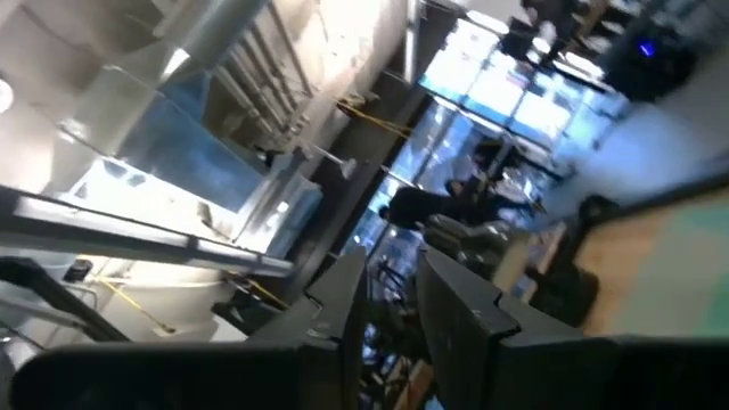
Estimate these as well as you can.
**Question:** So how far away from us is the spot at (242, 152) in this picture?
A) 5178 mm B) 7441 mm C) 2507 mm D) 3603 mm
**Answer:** D

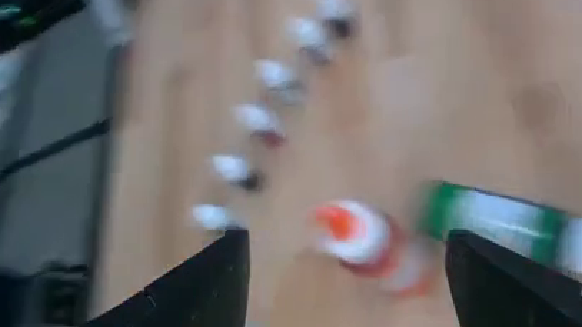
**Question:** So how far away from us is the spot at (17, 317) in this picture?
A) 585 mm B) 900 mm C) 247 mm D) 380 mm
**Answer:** D

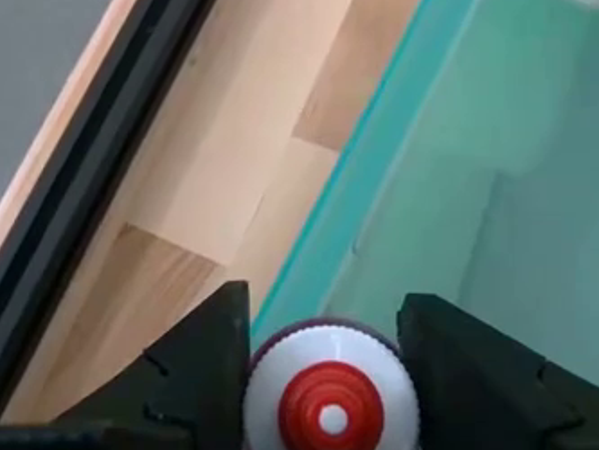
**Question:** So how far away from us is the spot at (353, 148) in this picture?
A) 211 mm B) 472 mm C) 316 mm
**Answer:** A

